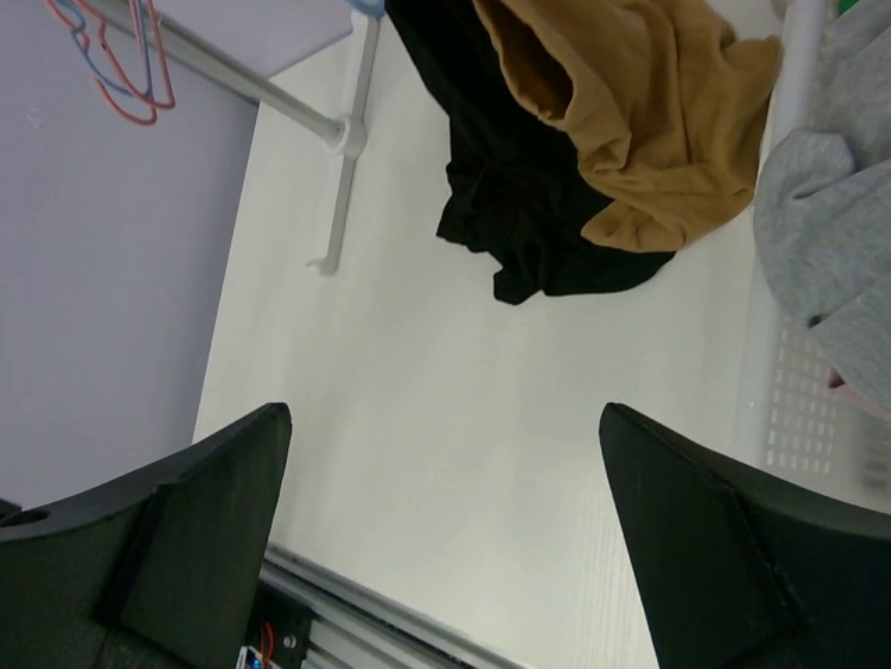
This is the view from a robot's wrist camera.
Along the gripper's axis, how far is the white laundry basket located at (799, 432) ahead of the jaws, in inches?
2.6in
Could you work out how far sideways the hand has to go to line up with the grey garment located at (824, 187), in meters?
Right: 0.171m
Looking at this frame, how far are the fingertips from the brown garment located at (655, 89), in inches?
13.2in
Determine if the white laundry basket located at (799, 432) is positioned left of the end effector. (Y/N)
N
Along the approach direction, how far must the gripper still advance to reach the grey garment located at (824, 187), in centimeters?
12.8cm
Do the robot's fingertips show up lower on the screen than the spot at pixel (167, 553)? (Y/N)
N
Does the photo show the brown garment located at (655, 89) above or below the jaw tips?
Above
